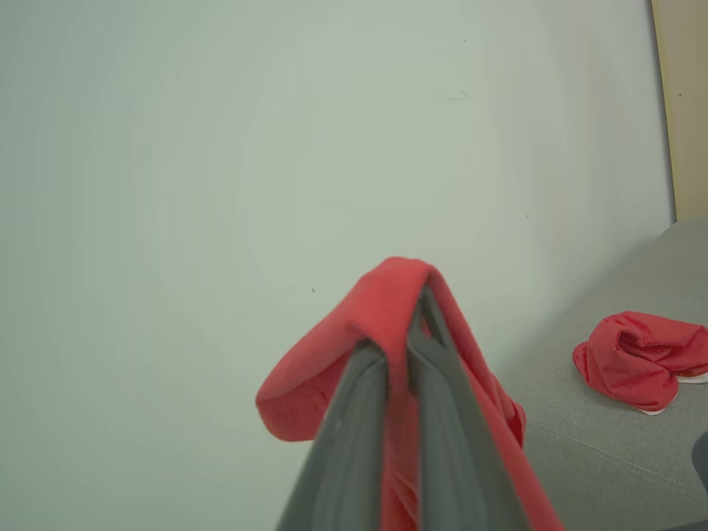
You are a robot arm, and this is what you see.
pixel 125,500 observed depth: 45.3cm
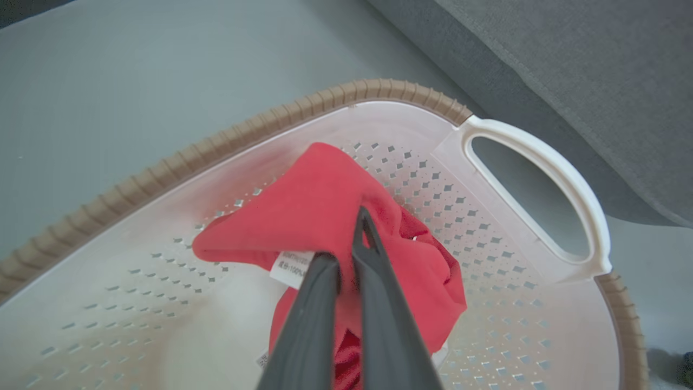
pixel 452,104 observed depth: 14.9cm
